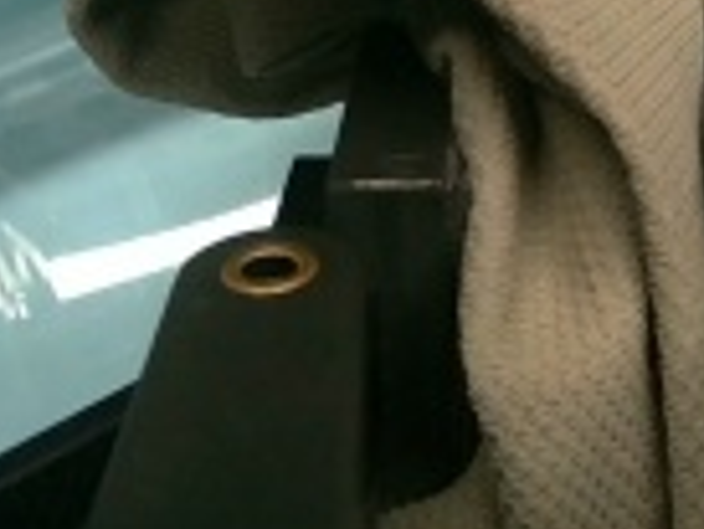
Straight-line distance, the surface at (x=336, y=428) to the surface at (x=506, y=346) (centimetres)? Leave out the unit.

2.2

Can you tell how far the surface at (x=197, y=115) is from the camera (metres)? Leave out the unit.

0.179

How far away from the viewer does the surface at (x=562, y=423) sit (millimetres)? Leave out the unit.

79

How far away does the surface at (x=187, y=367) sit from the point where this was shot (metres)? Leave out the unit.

0.068

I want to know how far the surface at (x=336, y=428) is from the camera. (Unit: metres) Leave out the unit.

0.063

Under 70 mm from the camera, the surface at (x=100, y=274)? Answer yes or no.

No.

